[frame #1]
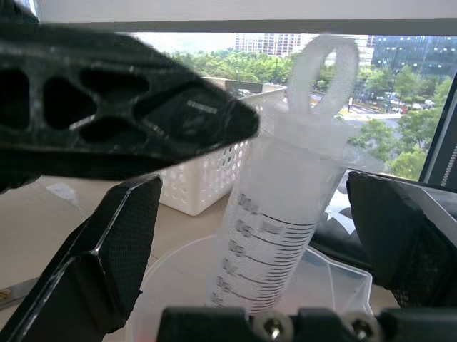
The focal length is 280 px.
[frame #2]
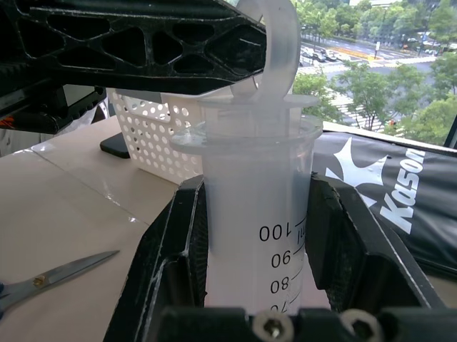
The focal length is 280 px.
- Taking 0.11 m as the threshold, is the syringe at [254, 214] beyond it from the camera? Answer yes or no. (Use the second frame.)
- No.
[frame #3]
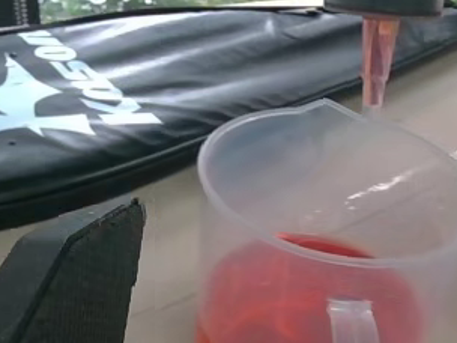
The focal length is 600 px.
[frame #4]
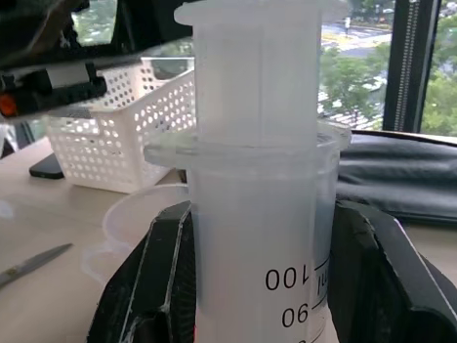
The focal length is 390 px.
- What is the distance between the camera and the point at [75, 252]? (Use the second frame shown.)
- 0.276 m.
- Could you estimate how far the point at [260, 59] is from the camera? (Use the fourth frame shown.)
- 0.078 m.
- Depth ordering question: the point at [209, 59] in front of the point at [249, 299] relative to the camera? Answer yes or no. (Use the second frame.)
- Yes.
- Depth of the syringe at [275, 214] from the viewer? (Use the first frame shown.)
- 0.103 m.
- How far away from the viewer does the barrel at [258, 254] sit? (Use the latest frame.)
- 0.083 m.
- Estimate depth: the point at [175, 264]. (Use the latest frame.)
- 0.071 m.
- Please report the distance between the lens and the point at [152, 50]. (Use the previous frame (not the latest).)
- 0.419 m.
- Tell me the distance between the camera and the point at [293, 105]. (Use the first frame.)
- 0.084 m.
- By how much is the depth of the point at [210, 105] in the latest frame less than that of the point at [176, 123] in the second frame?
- 0.220 m.
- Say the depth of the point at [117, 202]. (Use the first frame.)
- 0.070 m.
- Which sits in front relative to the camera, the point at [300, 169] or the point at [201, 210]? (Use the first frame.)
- The point at [300, 169].
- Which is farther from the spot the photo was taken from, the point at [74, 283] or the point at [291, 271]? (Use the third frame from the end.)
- The point at [74, 283].
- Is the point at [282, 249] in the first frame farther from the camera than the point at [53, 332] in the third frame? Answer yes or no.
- Yes.
